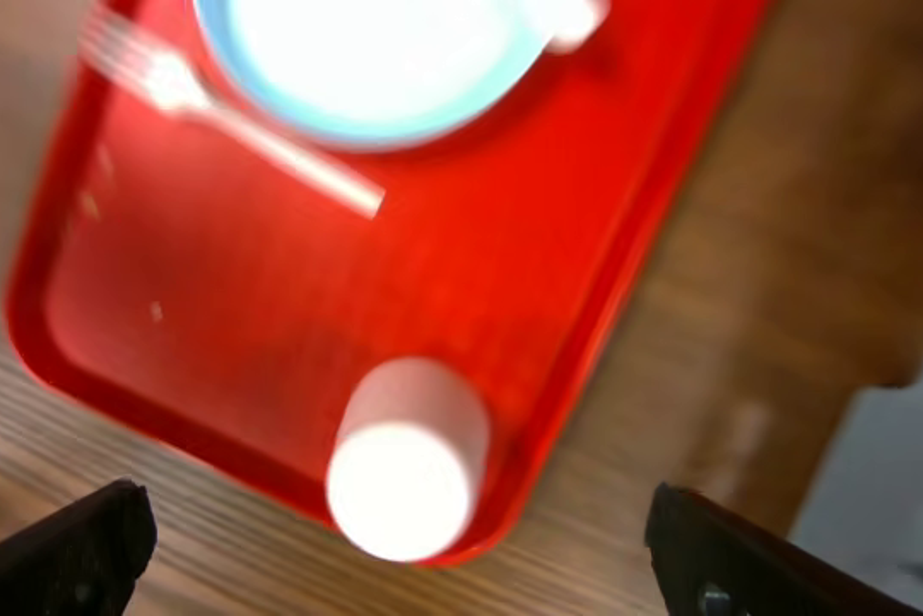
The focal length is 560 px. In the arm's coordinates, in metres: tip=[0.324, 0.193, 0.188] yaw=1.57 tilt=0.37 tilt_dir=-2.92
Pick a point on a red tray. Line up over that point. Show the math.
Red tray: pixel (212, 300)
Spot straight below the gripper: (433, 349)
Offset right in the picture ≈ -0.121 m
Offset up in the picture ≈ 0.024 m
Picture right, in the arm's axes = (cos(yaw), sin(yaw)) = (cos(1.57), sin(1.57)) = (0.001, 1.000)
Picture up, in the arm's axes = (-sin(yaw), cos(yaw)) = (-1.000, 0.001)
Move = offset right × picture right + offset up × picture up = -0.121 × (0.001, 1.000) + 0.024 × (-1.000, 0.001) = (-0.024, -0.121) m
Target = tip + move = (0.324, 0.193) + (-0.024, -0.121) = (0.300, 0.072) m
Length of the move = √((-0.024)² + (-0.121)²) = 0.123 m
Lined up before the move (within 0.02 m)? 0.123 ≥ 0.02, so no
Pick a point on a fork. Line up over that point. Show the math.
Fork: pixel (144, 65)
Spot straight below the gripper: (433, 349)
Offset right in the picture ≈ -0.156 m
Offset up in the picture ≈ 0.148 m
Picture right, in the arm's axes = (cos(yaw), sin(yaw)) = (cos(1.57), sin(1.57)) = (0.001, 1.000)
Picture up, in the arm's axes = (-sin(yaw), cos(yaw)) = (-1.000, 0.001)
Move = offset right × picture right + offset up × picture up = -0.156 × (0.001, 1.000) + 0.148 × (-1.000, 0.001) = (-0.148, -0.156) m
Target = tip + move = (0.324, 0.193) + (-0.148, -0.156) = (0.176, 0.037) m
Length of the move = √((-0.148)² + (-0.156)²) = 0.215 m
Lined up before the move (within 0.02 m)? 0.215 ≥ 0.02, so no
